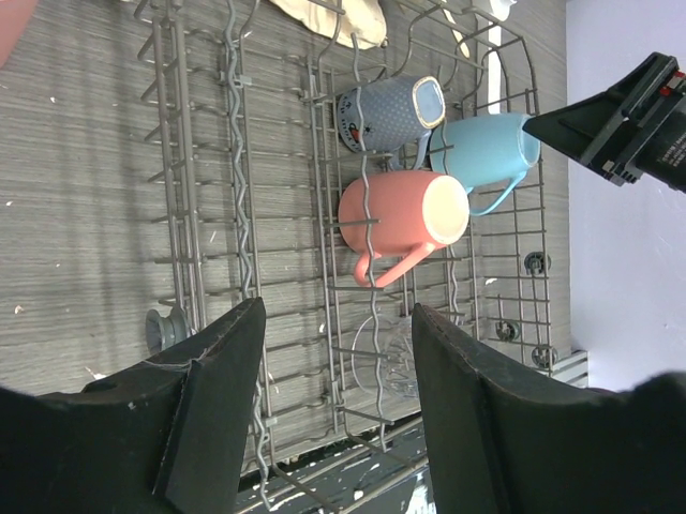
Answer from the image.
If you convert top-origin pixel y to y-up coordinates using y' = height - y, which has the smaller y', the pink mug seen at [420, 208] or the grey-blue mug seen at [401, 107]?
the pink mug
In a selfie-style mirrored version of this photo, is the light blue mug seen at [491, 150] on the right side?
no
